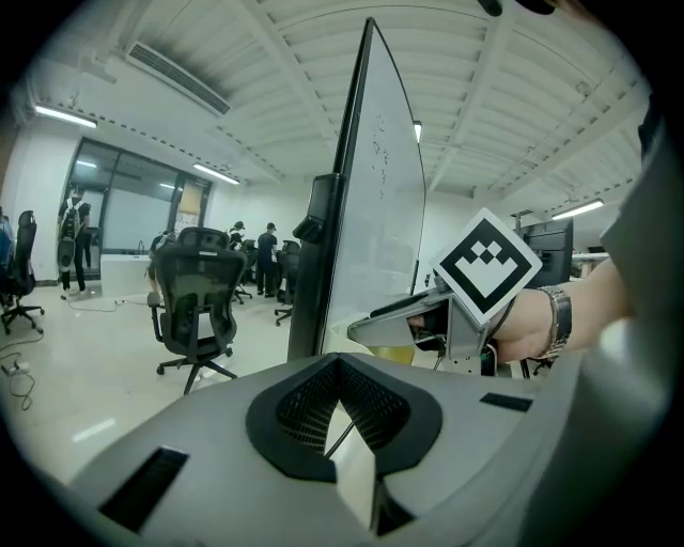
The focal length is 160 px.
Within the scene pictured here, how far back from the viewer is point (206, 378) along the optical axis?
0.874m

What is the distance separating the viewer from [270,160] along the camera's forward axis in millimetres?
2967

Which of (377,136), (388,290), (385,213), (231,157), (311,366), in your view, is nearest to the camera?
(311,366)

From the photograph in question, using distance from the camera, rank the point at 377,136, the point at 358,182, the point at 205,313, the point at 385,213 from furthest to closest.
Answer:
the point at 205,313, the point at 385,213, the point at 377,136, the point at 358,182

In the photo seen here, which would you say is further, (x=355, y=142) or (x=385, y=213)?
(x=385, y=213)

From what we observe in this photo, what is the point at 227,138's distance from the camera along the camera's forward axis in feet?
6.838

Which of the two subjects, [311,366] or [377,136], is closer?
[311,366]

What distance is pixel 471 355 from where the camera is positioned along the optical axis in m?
0.110

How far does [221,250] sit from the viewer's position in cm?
77.5

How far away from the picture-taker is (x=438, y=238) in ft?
9.417

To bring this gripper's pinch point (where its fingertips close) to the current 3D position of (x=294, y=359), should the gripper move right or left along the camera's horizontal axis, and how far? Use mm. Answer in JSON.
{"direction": "left", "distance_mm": 56}

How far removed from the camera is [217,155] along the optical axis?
254.7 centimetres

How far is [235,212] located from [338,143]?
4.459 m

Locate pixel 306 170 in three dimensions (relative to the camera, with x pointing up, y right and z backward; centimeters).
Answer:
(226.7, -75.6, -329.3)

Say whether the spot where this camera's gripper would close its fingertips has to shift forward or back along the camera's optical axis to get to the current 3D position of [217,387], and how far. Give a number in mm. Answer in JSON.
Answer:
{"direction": "back", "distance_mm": 54}

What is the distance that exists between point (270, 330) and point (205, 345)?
118.3 centimetres

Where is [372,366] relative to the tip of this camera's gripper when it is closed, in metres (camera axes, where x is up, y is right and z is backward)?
(-0.002, 0.011, 0.028)

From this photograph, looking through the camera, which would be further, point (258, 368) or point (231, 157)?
point (231, 157)

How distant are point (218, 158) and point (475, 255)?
14.931ft

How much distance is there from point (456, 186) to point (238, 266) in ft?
13.206

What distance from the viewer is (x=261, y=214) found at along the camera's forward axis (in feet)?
11.262

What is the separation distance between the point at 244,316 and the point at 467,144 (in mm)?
4025

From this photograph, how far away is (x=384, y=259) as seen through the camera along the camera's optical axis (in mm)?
352

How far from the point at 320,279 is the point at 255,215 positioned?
405.6 cm

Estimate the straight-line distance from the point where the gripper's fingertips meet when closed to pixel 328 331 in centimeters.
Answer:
8.0

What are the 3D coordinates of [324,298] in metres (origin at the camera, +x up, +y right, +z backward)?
(-0.028, -0.014, -0.152)

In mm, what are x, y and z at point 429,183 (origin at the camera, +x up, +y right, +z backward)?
(1788, 1846, -2837)
